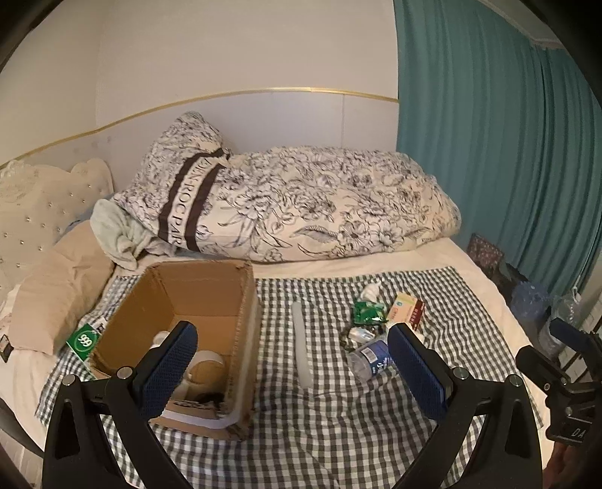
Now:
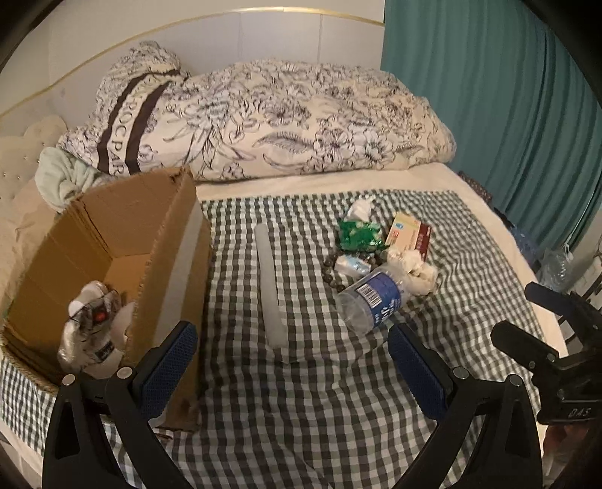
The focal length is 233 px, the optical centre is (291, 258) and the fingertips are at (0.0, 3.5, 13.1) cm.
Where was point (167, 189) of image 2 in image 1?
[232, 274]
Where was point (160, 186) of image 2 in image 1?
[226, 271]
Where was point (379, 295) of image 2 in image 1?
[376, 355]
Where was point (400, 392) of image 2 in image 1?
[389, 421]
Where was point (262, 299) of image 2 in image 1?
[296, 356]
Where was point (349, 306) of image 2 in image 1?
[356, 363]
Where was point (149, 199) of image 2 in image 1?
[216, 279]
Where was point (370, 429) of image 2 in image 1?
[365, 442]
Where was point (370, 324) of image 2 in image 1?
[369, 374]
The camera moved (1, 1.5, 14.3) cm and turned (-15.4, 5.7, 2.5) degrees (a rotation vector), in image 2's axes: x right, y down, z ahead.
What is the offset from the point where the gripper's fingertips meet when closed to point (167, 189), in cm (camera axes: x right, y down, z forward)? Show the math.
In image 1: (232, 274)
Lens distortion: too large to triangulate
Depth by eye ~ 26.6 cm
Right of the camera ~ -16.3 cm
Down from the camera ~ -9.1 cm
Offset = (right, down, depth) - fingertips = (-16.3, -9.1, 26.6) - (0.0, 3.5, 13.1) = (-16.3, -12.6, 13.5) cm
If I closed now, would that point be between the fingertips? no
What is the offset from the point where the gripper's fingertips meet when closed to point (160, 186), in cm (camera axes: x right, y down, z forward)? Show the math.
In image 1: (226, 271)
Lens distortion: too large to triangulate
Depth by eye ~ 26.1 cm
Right of the camera ~ -17.3 cm
Down from the camera ~ -9.5 cm
Offset = (right, down, depth) - fingertips = (-17.3, -9.5, 26.1) - (0.0, 3.5, 13.1) = (-17.3, -13.0, 13.0) cm
If I closed now, would that point be between the fingertips? no
